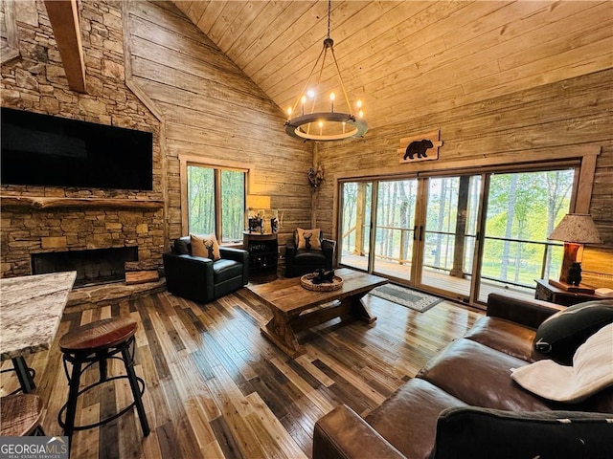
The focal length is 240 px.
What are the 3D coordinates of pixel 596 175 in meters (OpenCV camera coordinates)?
(3.02, -0.56, 2.54)

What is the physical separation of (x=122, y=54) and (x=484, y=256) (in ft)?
19.5

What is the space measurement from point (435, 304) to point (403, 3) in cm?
367

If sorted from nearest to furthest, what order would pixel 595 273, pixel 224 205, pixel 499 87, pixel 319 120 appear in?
pixel 319 120 < pixel 595 273 < pixel 499 87 < pixel 224 205

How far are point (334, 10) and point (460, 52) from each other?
1518 millimetres

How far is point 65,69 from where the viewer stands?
2.75m

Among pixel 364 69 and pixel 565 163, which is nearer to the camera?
pixel 565 163

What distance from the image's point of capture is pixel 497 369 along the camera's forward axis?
54.5 inches

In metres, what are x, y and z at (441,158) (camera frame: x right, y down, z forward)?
(2.04, -1.08, 3.68)

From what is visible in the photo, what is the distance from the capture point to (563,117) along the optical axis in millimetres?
2670

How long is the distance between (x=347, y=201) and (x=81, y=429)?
4.89 m

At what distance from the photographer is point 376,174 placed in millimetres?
4465

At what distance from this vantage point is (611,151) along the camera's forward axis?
245 cm

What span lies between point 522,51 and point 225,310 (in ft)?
14.8

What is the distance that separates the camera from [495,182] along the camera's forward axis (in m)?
3.35

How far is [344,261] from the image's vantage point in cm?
560

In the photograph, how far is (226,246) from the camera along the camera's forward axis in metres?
4.64

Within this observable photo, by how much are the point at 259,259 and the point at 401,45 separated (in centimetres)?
378

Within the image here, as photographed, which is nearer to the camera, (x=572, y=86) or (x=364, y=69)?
(x=572, y=86)

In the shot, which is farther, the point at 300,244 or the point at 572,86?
the point at 300,244

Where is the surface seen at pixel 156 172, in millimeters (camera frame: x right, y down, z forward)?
(-2338, -889, 3793)

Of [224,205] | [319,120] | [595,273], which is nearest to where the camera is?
[319,120]

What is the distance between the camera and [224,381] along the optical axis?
6.34ft
